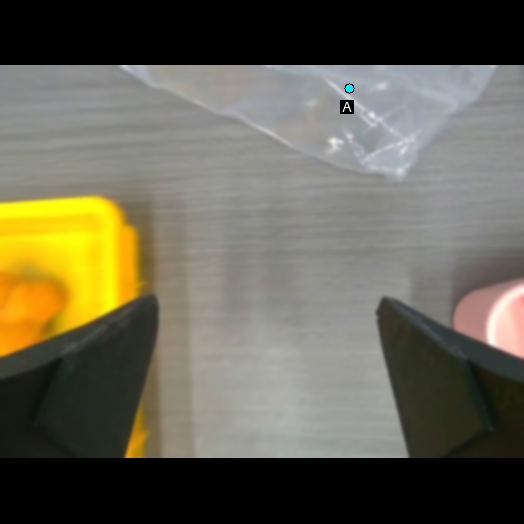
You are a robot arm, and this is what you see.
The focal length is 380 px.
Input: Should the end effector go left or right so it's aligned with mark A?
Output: Confirmed: right.
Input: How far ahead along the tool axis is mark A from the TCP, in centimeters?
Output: 22.8 centimetres in the pointing direction.
